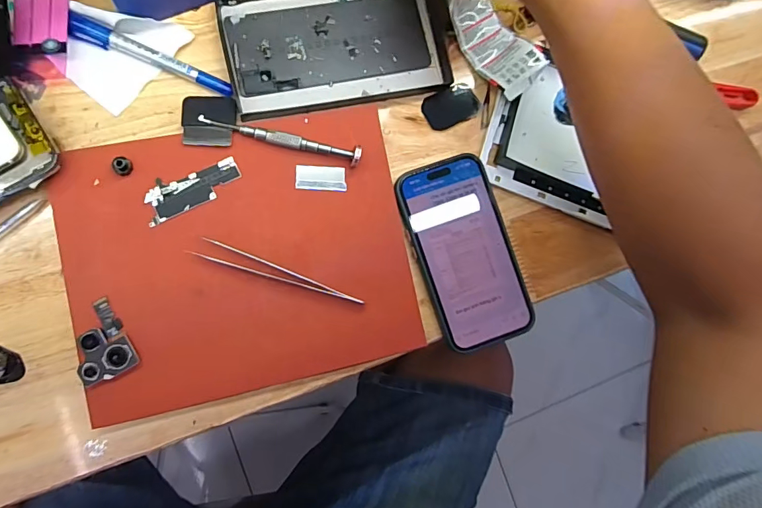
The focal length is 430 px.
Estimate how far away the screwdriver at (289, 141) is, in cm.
32.1
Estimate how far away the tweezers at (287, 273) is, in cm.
31.6
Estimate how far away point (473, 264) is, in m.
0.333
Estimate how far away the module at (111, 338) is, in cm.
29.4
